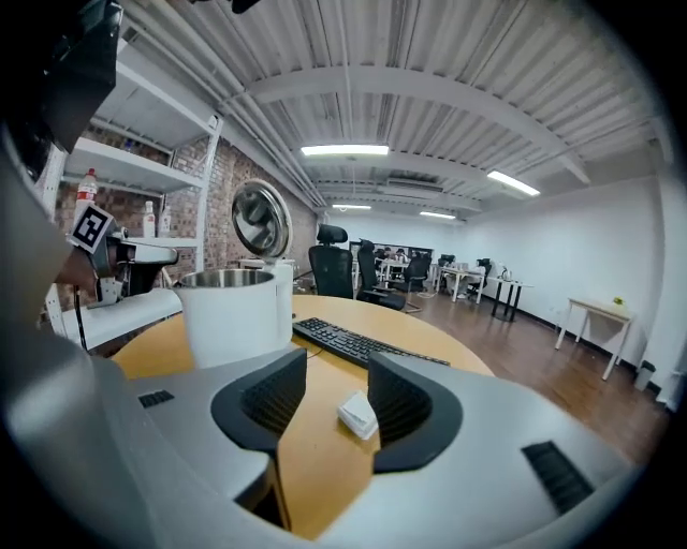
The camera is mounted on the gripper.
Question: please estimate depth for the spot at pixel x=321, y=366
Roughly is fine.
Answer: 1 foot.

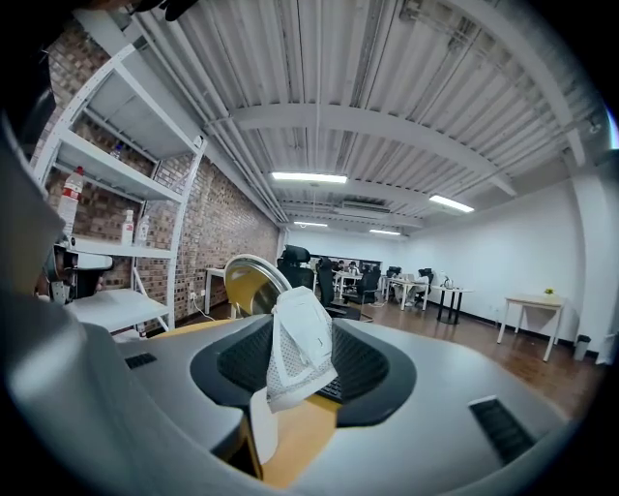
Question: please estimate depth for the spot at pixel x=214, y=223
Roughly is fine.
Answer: 7 feet.

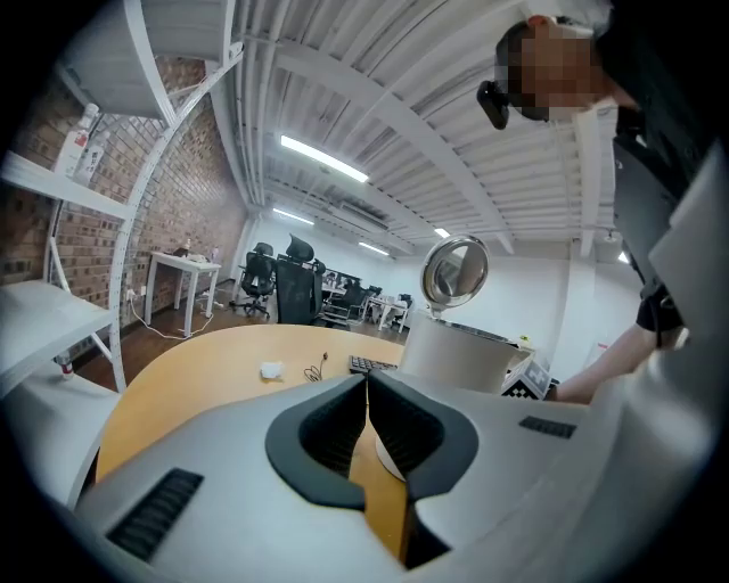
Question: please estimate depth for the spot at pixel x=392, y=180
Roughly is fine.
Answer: 9 feet.

